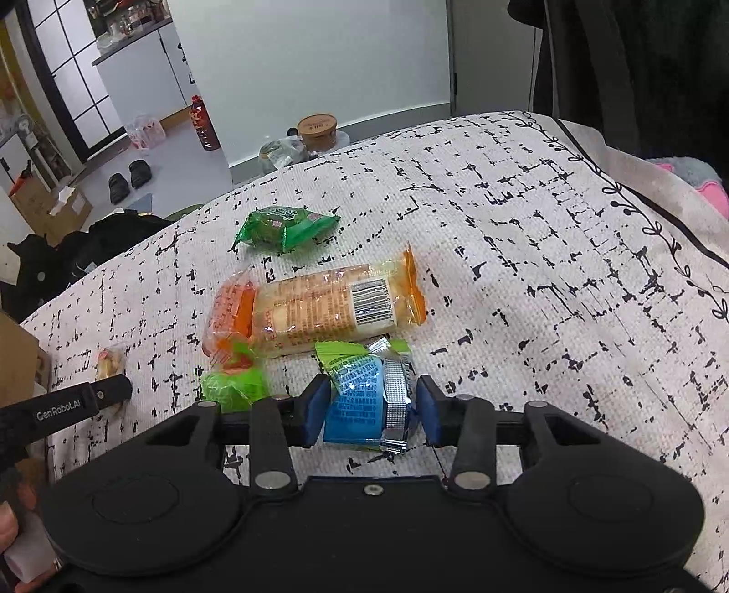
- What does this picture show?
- A black gripper is over a surface covered with a white, black-patterned cloth and several wrapped snacks, with part of a room visible behind.
- what is the distance from camera to pixel (135,84) minus the distance to the light green packet located at (235,383)
I need it in cm. No need to be exact.
- Pixel (135,84) is farther by 131cm.
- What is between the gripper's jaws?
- A blue packet with a green top
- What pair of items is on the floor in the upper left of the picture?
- A pair of dark shoes
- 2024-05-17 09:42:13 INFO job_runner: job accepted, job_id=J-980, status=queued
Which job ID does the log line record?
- J-980
- camera distance: the orange cracker pack located at (319,310) less than the dark green packet located at (283,226)?
- Yes.
- Find the distance between the orange pouch located at (230,315) and the camera. I need it in cm. No need to be exact.
- Approximately 19cm.
- I'm wondering how far the dark green packet located at (283,226) is from the light green packet located at (235,383). I need it in cm. No need to be exact.
- About 11cm.
